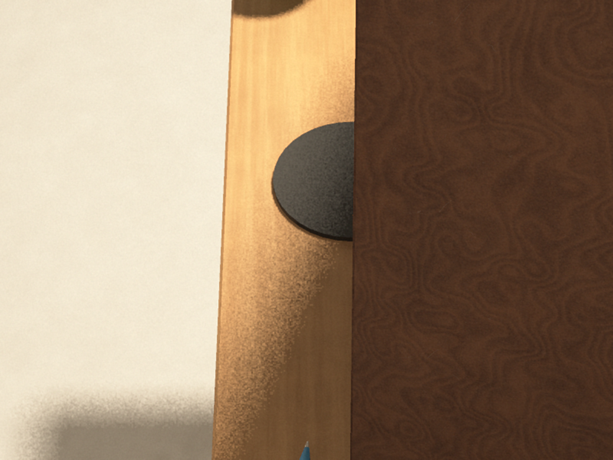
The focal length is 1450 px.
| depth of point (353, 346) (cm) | 70.8 |
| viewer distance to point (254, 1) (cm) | 105.5 |
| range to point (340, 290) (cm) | 88.1 |
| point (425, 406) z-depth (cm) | 72.3 |
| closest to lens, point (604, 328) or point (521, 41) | point (521, 41) |
